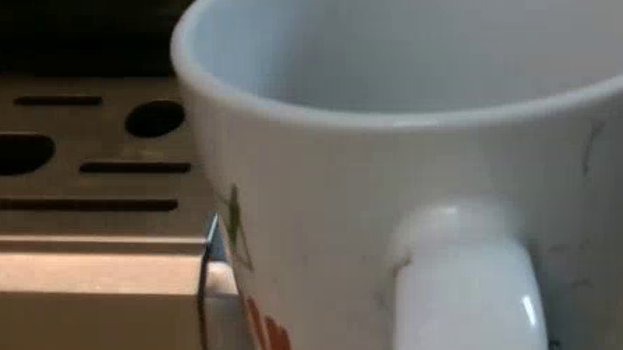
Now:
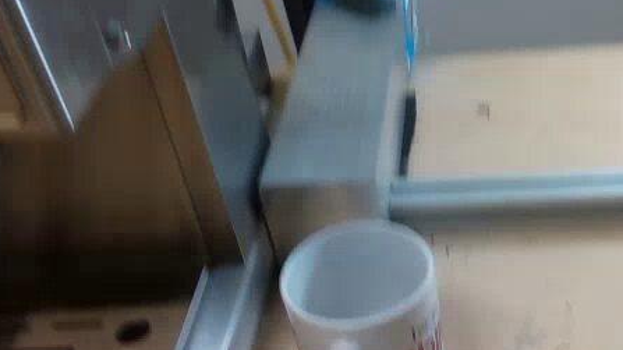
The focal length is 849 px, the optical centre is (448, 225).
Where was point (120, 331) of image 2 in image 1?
[134, 118]
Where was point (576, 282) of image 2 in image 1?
out of view
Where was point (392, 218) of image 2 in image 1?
out of view
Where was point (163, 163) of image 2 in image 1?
out of view
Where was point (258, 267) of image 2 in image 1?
hidden
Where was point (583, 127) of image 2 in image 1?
out of view
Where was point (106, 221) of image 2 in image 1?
out of view
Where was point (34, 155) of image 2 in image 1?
out of view
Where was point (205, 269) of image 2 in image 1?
hidden
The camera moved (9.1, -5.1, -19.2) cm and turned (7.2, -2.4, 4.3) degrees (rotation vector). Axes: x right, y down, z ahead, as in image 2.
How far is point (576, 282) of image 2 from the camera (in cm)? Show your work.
Match in image 1: out of view, so can't triangulate
Depth by eye ≈ 56.2 cm
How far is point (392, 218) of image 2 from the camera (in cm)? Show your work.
Match in image 1: out of view, so can't triangulate
Depth by eye ≈ 60.1 cm
